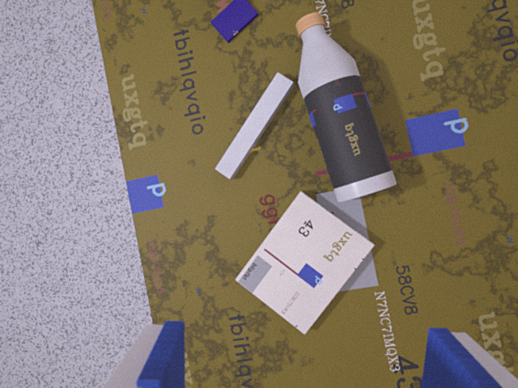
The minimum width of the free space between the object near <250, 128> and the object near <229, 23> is 74 mm.
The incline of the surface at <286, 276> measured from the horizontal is 0°.
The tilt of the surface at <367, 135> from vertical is 60°.
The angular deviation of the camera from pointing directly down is 9°.
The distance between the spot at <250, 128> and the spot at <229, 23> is 133 mm.
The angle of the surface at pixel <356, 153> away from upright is 88°.
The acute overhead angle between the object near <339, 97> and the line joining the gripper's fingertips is 70°.
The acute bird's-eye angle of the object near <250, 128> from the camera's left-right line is 56°.
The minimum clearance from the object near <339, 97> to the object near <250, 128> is 10 mm.
